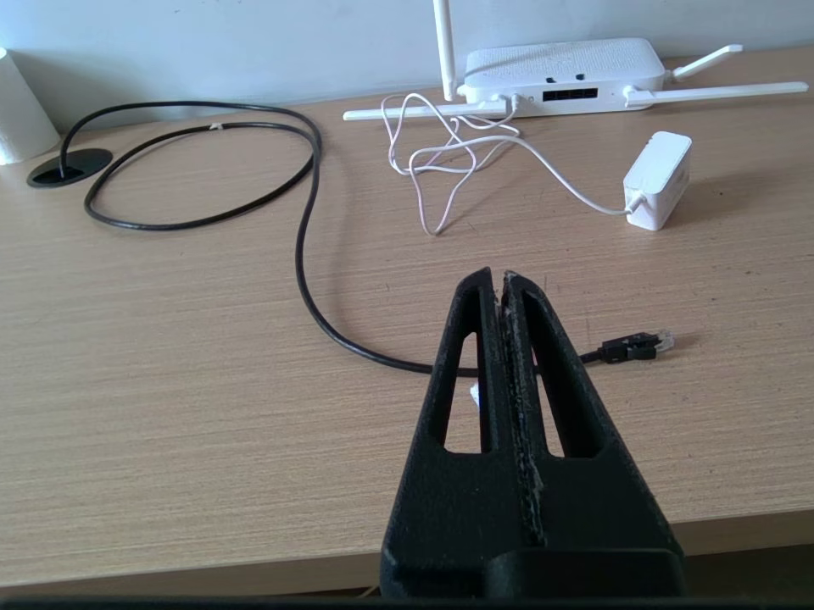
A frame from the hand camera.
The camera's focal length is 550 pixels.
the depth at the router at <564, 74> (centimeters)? 56.4 cm
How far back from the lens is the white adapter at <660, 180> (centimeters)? 39.2 cm
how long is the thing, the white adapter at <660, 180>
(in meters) 0.073 m
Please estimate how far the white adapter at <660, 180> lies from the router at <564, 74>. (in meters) 0.232 m
